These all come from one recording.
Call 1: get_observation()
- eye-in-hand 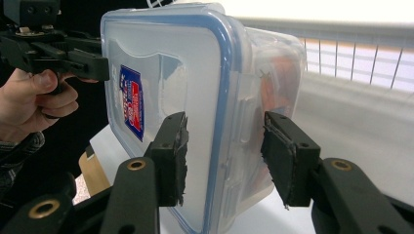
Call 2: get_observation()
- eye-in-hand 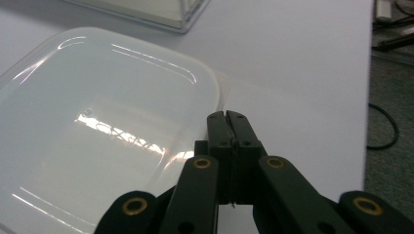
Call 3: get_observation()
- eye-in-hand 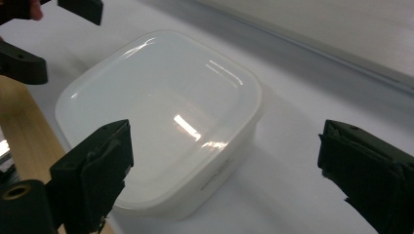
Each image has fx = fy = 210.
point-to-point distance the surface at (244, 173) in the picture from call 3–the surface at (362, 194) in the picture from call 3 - 102 millimeters
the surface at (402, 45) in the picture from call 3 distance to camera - 194 millimeters
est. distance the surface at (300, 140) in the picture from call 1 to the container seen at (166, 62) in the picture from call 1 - 92 millimeters
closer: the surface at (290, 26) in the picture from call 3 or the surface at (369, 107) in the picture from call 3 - The surface at (369, 107) in the picture from call 3
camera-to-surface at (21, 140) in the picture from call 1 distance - 293 millimeters
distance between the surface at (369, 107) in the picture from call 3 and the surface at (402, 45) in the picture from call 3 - 71 millimeters
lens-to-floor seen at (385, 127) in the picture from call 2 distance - 879 millimeters
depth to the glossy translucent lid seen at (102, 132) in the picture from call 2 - 178 millimeters
